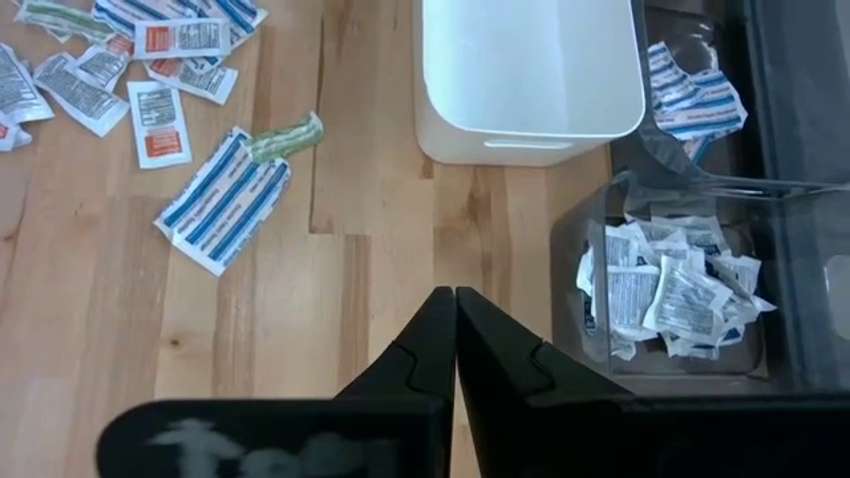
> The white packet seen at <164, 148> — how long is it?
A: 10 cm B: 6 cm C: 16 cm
B: 6 cm
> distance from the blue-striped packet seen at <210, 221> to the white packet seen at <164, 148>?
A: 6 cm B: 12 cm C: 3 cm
A: 6 cm
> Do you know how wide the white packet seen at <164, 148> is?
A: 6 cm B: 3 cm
B: 3 cm
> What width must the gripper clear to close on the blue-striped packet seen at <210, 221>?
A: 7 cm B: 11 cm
A: 7 cm
